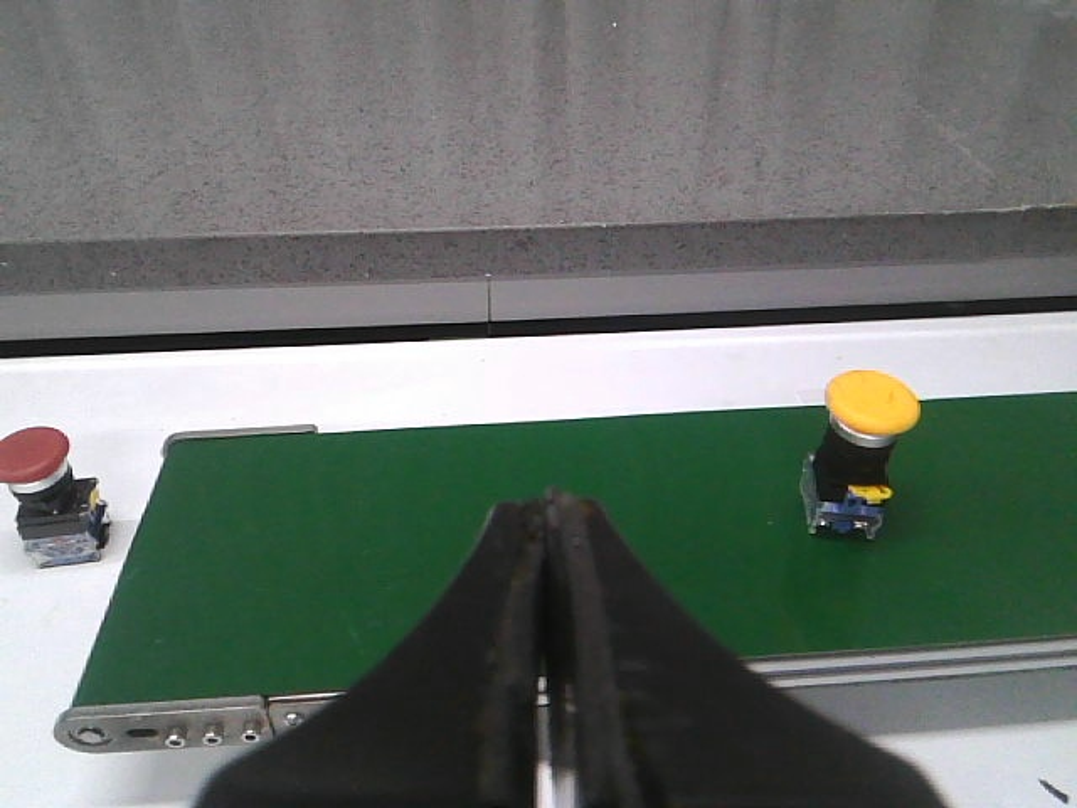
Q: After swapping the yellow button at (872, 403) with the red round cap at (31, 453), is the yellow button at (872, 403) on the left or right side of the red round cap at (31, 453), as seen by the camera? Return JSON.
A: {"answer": "left"}
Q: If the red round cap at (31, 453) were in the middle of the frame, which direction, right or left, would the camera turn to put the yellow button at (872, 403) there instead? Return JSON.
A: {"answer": "right"}
